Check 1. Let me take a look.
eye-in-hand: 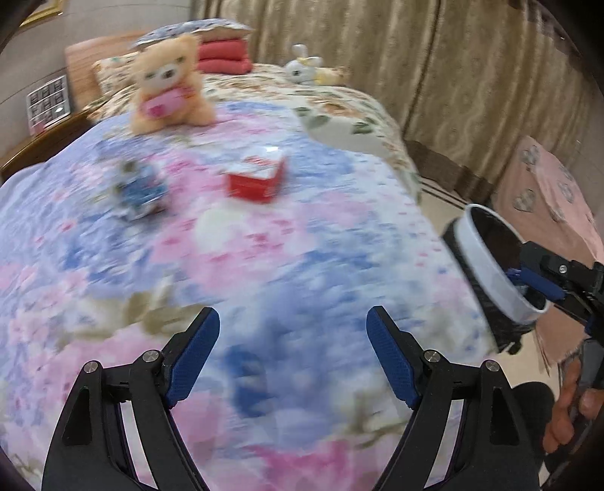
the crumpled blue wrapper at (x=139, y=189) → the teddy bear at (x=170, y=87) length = 25.8 cm
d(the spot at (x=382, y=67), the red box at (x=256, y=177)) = 162.6 cm
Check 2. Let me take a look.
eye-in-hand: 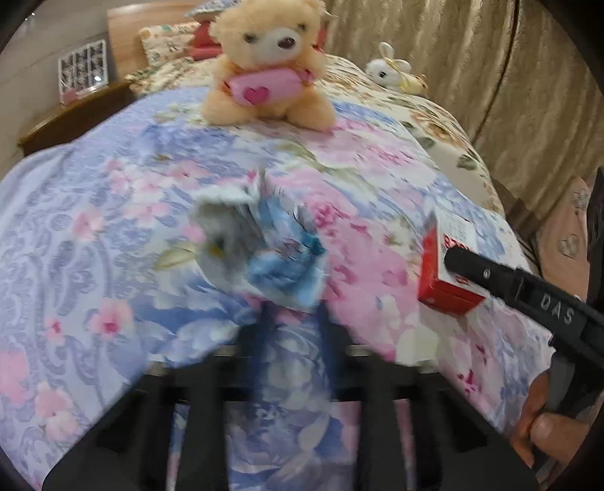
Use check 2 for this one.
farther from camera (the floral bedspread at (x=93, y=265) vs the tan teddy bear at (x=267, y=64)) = the tan teddy bear
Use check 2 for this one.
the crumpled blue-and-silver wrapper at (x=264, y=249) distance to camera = 10.5 cm
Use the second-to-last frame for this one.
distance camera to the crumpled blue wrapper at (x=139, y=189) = 19.4 cm
